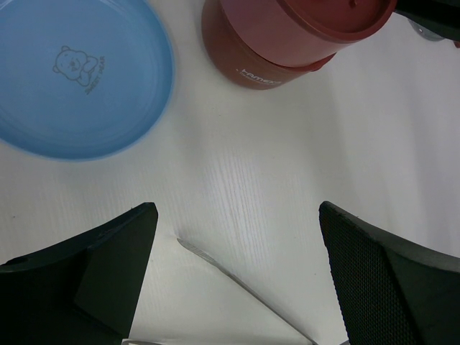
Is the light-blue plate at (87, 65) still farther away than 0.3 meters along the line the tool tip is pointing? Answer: No
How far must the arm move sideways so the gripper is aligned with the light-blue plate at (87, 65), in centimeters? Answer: About 15.7 centimeters left.
